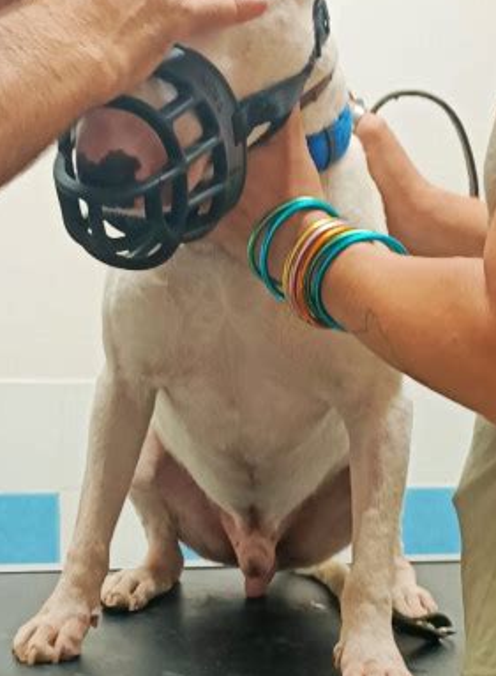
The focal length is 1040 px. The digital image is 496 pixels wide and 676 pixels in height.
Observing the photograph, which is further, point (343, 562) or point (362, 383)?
point (343, 562)

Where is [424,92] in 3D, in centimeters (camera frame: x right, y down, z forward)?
(31, -44, 188)

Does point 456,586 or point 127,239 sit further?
point 456,586

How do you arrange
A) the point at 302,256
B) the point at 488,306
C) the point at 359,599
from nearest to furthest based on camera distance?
the point at 488,306 → the point at 302,256 → the point at 359,599

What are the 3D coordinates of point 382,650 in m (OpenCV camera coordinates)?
(0.14, 0.33, 1.10)

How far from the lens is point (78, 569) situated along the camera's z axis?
1174mm

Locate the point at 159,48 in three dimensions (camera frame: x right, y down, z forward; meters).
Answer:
(-0.07, -0.22, 0.78)

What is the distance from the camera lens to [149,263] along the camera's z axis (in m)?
0.93

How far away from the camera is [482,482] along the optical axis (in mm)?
735

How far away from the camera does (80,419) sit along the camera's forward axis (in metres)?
1.86

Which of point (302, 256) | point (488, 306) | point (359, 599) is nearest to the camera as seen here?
point (488, 306)

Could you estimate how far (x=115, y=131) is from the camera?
86 centimetres

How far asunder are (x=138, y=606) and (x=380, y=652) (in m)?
0.38

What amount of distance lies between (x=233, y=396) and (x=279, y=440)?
9 centimetres

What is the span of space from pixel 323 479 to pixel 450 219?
1.25 ft

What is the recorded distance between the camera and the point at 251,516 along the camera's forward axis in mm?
1381

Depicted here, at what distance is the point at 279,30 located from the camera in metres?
0.99

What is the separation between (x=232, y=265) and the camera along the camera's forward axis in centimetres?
113

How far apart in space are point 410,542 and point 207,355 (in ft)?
3.16

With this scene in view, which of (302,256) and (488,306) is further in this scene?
(302,256)

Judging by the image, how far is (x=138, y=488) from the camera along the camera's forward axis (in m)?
1.45

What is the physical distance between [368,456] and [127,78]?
56 centimetres

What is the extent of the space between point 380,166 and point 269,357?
28cm
